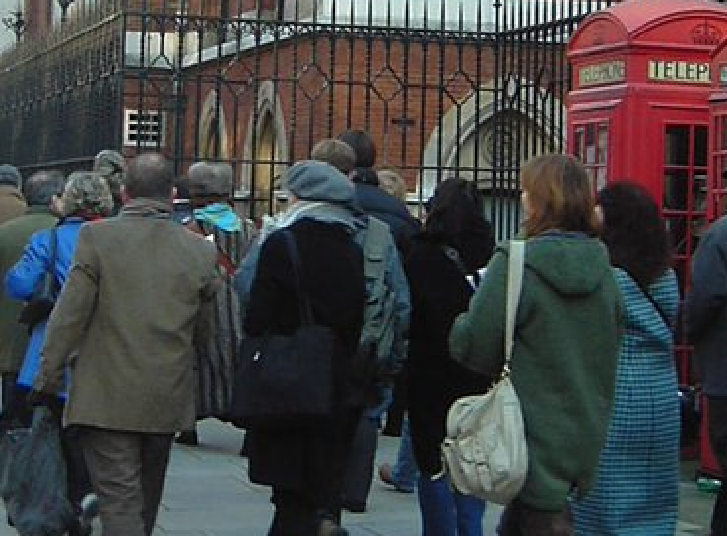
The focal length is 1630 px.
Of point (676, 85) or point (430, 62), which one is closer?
point (676, 85)

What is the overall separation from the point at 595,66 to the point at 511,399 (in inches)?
227

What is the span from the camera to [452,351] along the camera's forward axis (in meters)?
5.67

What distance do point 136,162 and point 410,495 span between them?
413 centimetres

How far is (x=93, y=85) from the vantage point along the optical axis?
16464 mm

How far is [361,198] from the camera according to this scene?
871cm

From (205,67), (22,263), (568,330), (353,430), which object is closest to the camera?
(568,330)

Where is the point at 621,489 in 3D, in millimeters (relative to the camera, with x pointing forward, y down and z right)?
(6204, 846, 985)

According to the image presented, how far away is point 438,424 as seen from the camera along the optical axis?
709 centimetres

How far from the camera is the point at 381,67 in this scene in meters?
19.0

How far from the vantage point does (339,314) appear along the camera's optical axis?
6.11 m

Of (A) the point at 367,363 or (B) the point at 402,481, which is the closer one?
(A) the point at 367,363

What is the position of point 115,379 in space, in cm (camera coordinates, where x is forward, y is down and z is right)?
(604, 41, -92)

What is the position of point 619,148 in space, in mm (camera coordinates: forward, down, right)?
(10414, -762, 1638)

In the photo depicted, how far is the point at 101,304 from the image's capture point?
20.0 feet

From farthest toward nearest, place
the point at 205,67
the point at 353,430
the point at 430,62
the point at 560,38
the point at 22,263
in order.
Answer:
the point at 205,67
the point at 430,62
the point at 560,38
the point at 22,263
the point at 353,430

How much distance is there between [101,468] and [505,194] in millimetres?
10274

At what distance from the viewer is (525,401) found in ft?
17.9

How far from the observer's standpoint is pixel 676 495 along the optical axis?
6301 millimetres

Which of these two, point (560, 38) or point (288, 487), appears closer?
point (288, 487)

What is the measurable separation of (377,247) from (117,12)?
977 centimetres

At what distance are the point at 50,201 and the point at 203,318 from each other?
4224 mm

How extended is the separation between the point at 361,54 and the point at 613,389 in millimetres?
13815
